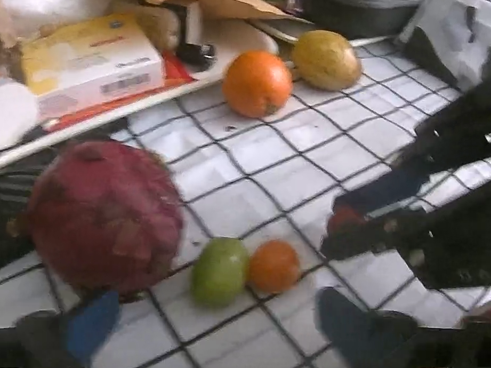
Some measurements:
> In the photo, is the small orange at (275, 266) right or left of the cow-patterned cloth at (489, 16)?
left
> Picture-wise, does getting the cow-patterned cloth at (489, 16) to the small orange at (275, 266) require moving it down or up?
down
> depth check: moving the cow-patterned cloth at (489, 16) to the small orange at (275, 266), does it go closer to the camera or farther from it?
closer
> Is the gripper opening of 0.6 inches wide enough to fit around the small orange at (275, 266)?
no
